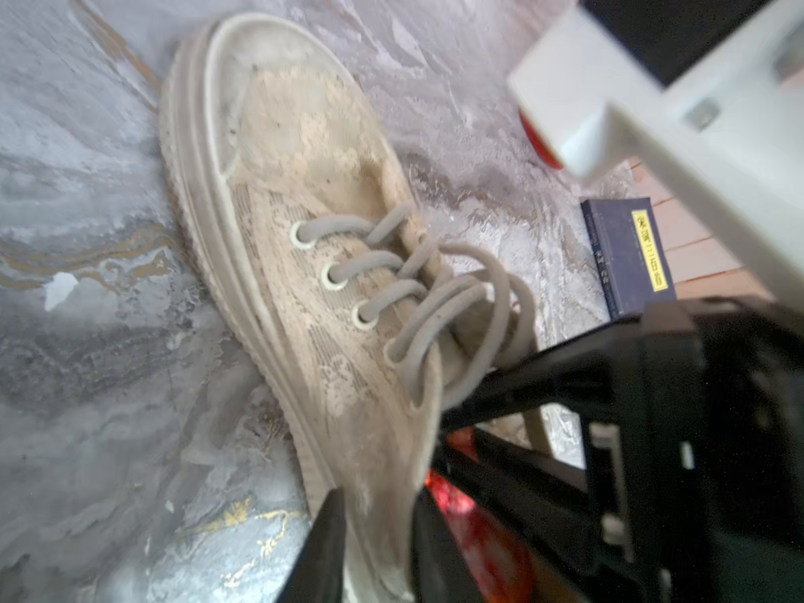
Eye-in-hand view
If this photo were rotated 90 degrees counterclockwise, would the blue book near (623, 231) end up nearer the top or bottom?

top

Which would a tape measure from the camera show a bigger reading for, the blue book near (623, 231) or the beige sneaker near (338, 294)?

the blue book

If I pad the canvas so the blue book near (623, 231) ends up centred, which side needs the extra padding, left or right?

right

